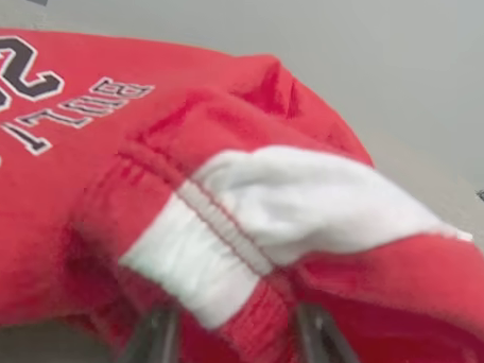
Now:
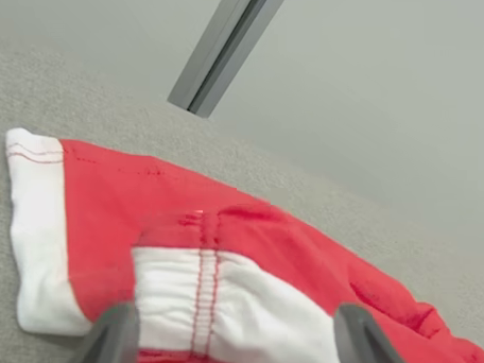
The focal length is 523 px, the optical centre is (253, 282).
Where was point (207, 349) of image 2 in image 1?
moved
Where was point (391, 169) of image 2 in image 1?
[273, 46]
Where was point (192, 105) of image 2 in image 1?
out of view
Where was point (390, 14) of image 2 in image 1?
out of view
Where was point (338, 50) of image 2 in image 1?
out of view
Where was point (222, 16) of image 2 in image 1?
out of view
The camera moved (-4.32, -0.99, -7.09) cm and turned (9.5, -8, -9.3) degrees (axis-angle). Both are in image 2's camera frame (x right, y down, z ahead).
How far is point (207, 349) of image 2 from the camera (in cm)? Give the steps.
Same point in image 1: it moved, so can't triangulate
Estimated depth ≈ 14.2 cm
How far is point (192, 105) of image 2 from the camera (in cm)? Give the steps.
Same point in image 1: out of view, so can't triangulate
Estimated depth ≈ 69.6 cm
